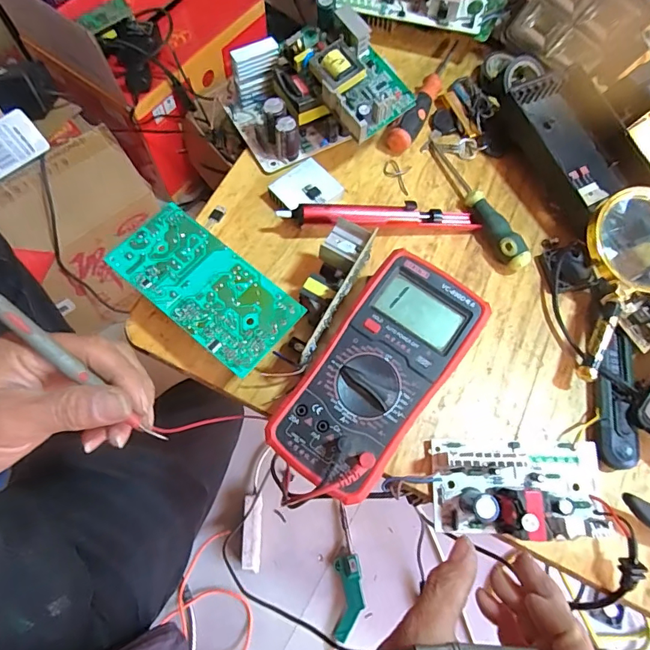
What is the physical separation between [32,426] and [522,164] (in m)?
0.47

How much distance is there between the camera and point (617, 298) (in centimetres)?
37.1

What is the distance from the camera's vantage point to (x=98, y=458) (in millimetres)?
507

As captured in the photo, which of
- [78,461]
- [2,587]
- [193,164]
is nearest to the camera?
[2,587]

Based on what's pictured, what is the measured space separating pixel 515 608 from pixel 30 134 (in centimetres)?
75.4

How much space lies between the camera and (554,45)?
475 mm

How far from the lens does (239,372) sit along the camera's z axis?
333mm

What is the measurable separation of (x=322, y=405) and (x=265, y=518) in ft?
1.95

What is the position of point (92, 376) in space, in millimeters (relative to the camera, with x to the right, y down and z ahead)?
(-137, 31, 268)

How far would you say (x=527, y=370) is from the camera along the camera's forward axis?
1.260 ft

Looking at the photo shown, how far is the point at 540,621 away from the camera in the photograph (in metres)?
0.25

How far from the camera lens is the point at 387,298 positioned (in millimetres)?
349

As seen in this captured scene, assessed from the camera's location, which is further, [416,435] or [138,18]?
[138,18]

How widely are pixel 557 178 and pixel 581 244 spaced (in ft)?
0.31

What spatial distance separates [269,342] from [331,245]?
9.1cm

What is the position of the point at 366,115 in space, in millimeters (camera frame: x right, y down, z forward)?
(36, -178, 388)

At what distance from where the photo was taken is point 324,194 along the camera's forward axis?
1.359ft

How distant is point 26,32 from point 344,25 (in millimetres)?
705

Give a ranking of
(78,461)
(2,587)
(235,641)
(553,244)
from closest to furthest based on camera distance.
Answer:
(2,587) < (553,244) < (78,461) < (235,641)

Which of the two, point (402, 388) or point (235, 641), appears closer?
point (402, 388)

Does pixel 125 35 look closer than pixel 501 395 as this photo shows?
No

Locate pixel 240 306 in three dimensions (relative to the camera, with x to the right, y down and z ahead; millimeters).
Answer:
(-65, -15, 351)

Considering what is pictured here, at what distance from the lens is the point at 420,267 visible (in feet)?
1.16
